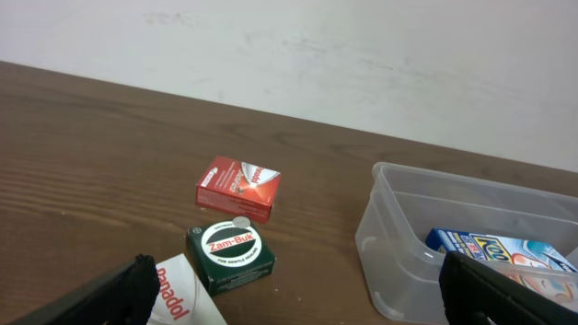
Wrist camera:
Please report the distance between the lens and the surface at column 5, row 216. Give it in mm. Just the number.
280

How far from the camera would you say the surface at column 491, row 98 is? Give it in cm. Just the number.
61.2

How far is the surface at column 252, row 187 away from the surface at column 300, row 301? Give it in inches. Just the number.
5.3

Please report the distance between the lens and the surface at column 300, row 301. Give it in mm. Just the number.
273

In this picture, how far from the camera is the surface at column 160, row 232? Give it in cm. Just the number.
30.3

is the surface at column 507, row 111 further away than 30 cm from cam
yes

